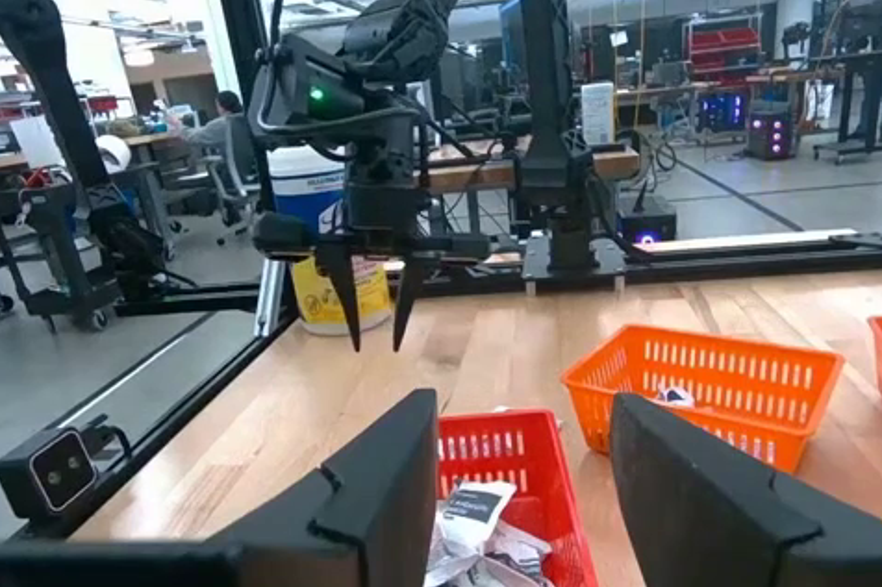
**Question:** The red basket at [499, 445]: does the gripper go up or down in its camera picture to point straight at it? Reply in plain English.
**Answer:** In this camera frame, the fingers aim at the red basket at [499, 445] once they move down.

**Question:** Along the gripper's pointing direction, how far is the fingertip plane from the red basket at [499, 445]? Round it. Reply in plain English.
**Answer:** The approach-axis offset between the TCP and the red basket at [499, 445] is 0.23 m.

